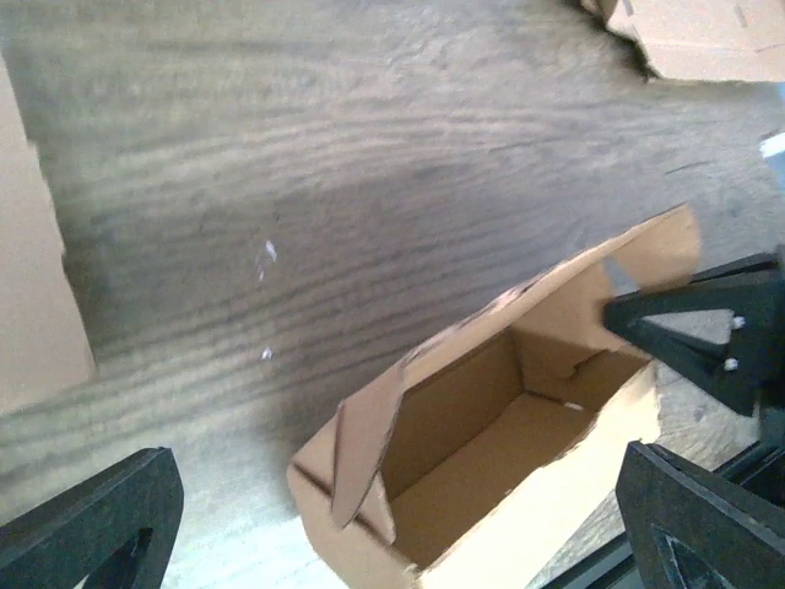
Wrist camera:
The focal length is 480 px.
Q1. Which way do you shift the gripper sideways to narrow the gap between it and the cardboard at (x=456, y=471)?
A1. right

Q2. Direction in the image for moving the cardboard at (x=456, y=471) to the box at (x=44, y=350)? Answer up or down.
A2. up

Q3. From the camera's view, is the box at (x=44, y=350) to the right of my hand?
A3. nope

